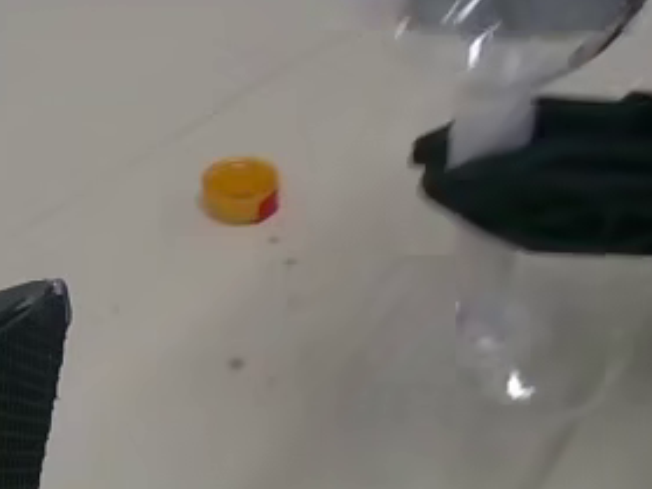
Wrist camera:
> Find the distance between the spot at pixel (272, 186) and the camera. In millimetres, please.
354
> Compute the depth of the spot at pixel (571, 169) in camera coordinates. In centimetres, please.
20.1
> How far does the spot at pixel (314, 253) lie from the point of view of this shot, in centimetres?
33.9
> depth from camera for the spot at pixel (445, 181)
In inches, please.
7.9
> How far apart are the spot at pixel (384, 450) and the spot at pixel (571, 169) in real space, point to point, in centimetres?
10.7
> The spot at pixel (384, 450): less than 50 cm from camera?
yes
